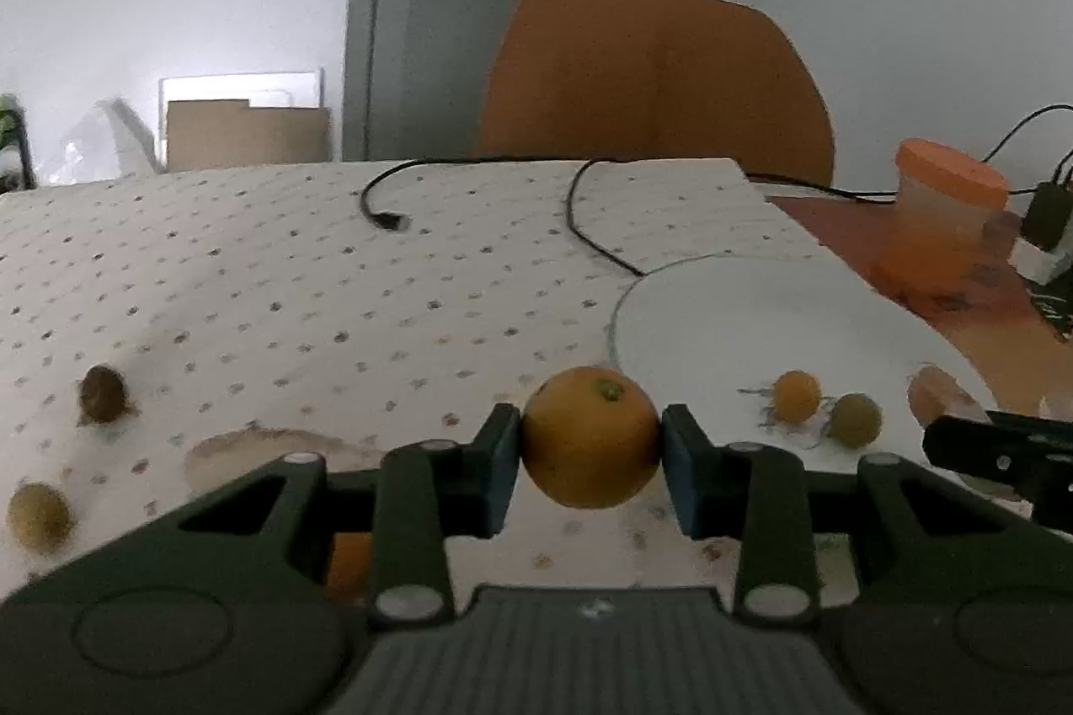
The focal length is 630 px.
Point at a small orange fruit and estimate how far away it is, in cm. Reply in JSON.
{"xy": [589, 424], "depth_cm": 13.5}
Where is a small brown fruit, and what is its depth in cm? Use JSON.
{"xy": [103, 397], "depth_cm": 20.3}
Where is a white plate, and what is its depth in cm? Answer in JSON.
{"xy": [701, 329], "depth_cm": 32.5}
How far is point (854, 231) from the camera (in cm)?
54.6
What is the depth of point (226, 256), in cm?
33.4
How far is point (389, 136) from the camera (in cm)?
159.4
